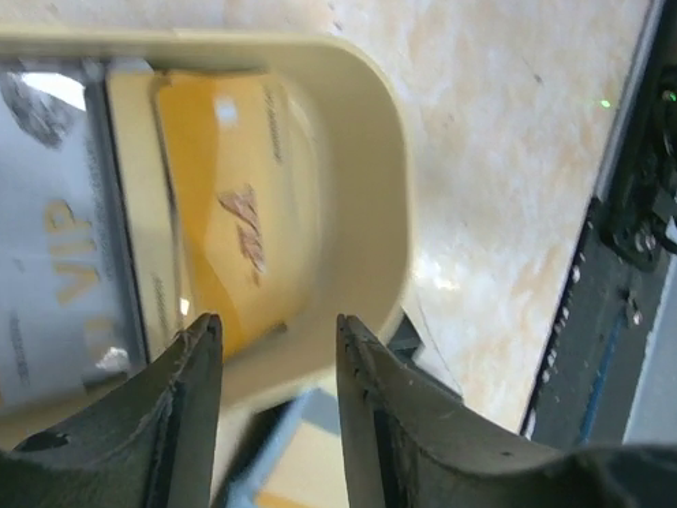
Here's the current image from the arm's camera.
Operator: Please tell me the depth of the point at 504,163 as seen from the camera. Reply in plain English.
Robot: The z-distance from the camera to the point at 504,163 is 30.8 centimeters.
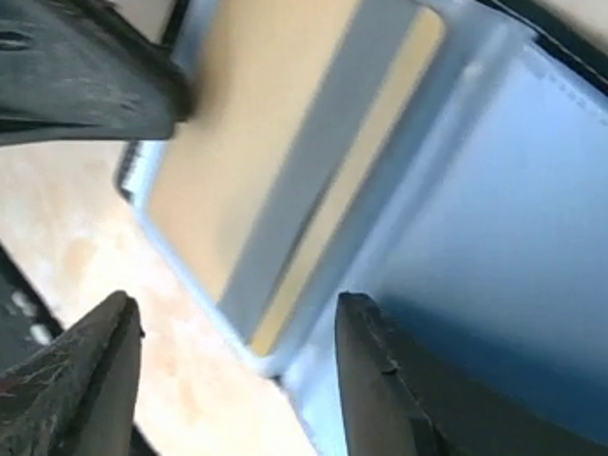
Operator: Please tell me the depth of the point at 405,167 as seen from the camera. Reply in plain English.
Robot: The z-distance from the camera to the point at 405,167 is 14.1 centimeters.
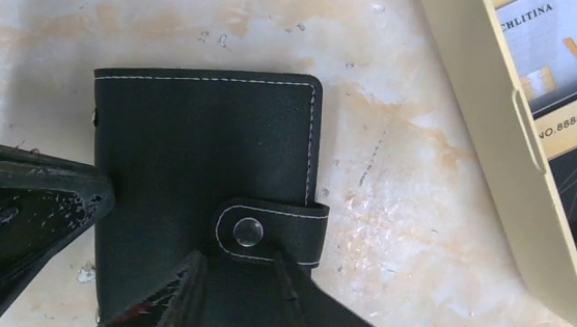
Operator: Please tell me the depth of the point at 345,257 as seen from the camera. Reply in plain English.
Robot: The z-distance from the camera to the point at 345,257 is 17.4 centimeters.
